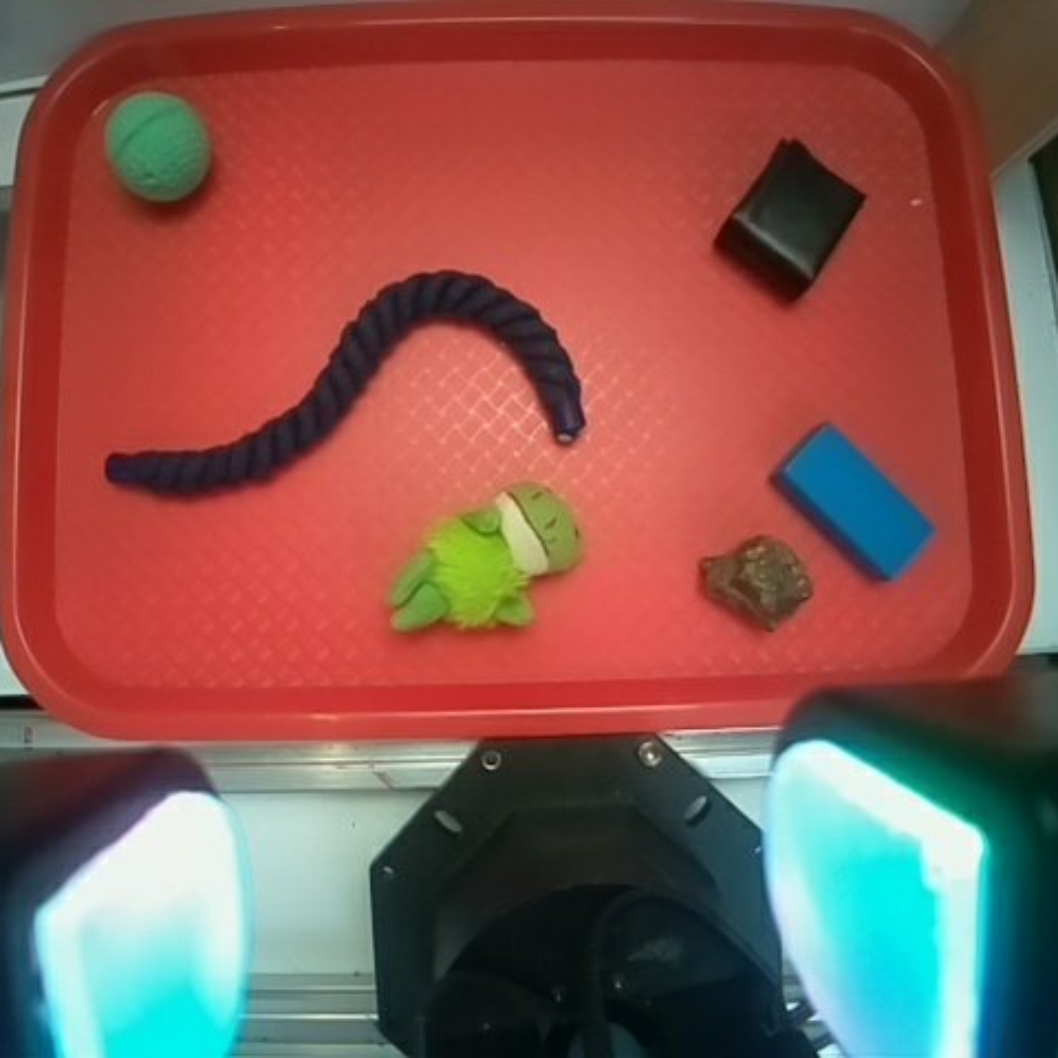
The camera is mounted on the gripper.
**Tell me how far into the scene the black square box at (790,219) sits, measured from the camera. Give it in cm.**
27.4 centimeters

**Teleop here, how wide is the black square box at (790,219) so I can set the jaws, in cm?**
3.9 centimeters

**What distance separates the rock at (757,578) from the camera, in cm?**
25.7 centimeters

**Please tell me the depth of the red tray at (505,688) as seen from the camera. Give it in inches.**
11.0 inches

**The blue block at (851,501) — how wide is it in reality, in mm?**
32 millimeters

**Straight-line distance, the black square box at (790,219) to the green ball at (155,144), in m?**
0.249 meters

